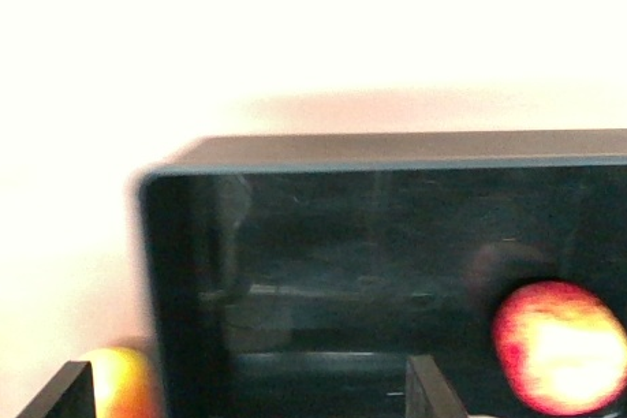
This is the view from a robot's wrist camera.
The straight-line distance between the gripper tips and the box located at (x=314, y=260) is 7.7 in.
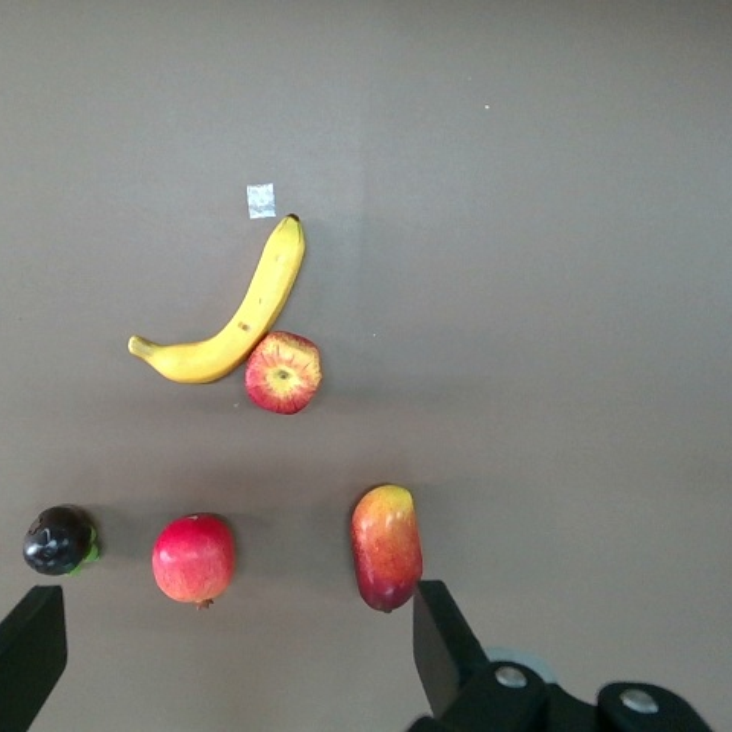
The straight-line distance between the gripper tips and the red apple located at (x=284, y=374) is 13.4 in.
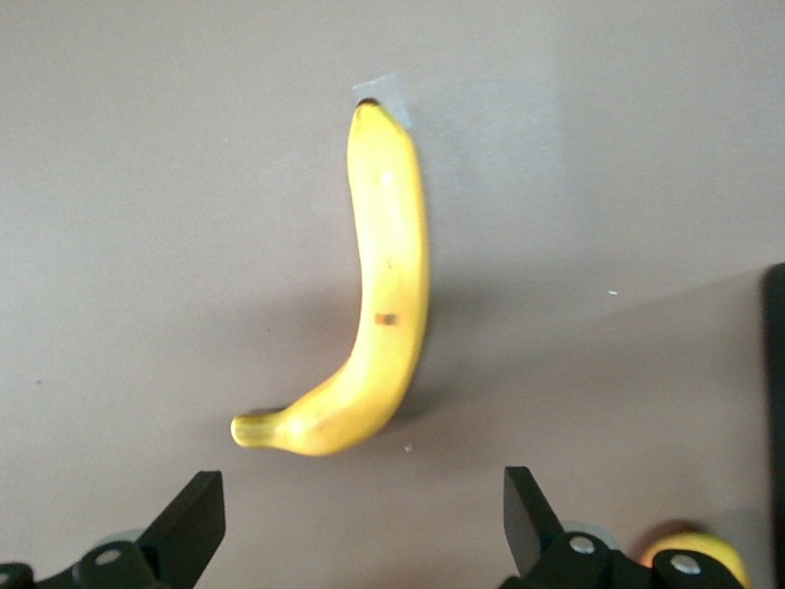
The straight-line distance between the gripper tips and the banana located at (x=339, y=414) is 3.1 in.
